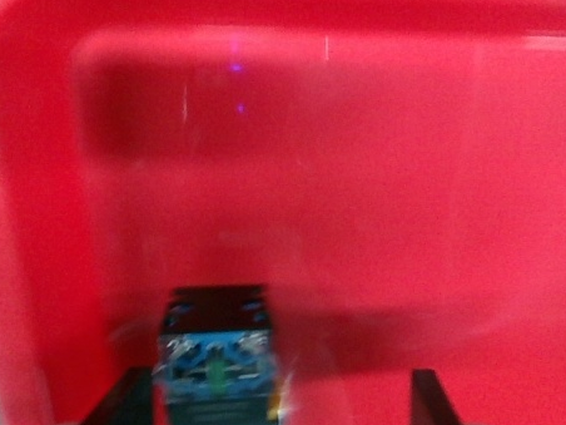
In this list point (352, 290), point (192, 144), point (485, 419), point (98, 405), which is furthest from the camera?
point (485, 419)

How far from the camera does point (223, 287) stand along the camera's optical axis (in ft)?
0.545

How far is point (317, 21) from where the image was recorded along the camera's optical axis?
14.0cm

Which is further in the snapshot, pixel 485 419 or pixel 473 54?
pixel 485 419

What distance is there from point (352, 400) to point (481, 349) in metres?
0.055

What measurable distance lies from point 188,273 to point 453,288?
97 millimetres

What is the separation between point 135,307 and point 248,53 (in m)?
0.093

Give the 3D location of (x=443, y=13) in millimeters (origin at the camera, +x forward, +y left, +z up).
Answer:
(139, -48, 59)

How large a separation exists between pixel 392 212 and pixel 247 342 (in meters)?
0.065

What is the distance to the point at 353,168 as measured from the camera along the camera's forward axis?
0.523 feet

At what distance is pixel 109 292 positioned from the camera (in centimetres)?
16.6

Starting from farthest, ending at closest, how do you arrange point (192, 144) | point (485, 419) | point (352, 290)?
point (485, 419) → point (352, 290) → point (192, 144)

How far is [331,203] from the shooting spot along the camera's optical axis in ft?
0.534

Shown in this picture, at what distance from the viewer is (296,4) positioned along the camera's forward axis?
132mm

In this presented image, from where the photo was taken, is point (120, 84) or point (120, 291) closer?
point (120, 84)

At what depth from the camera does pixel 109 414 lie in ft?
0.415

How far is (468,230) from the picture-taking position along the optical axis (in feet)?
0.559

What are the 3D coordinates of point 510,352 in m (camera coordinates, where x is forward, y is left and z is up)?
(0.190, -0.091, -0.056)

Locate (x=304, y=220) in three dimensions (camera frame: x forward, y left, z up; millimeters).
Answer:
(164, -8, -2)

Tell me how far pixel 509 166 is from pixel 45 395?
0.166 metres

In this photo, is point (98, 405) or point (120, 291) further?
point (120, 291)

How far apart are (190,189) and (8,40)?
0.207 ft

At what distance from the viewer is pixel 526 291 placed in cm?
18.1
